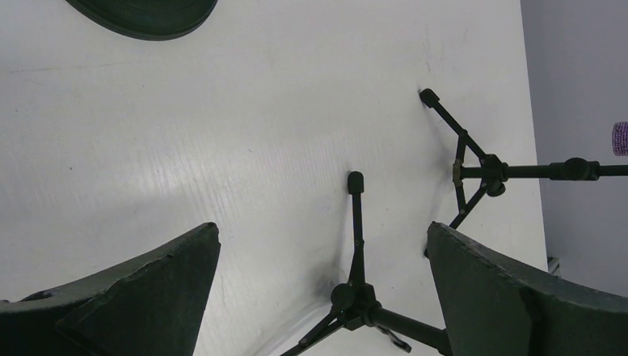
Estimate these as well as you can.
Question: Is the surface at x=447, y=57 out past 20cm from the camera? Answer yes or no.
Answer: Yes.

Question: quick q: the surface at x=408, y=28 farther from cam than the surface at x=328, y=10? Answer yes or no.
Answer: Yes.

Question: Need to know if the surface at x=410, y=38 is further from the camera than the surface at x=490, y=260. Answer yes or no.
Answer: Yes.

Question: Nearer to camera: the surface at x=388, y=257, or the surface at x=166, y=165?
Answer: The surface at x=166, y=165.

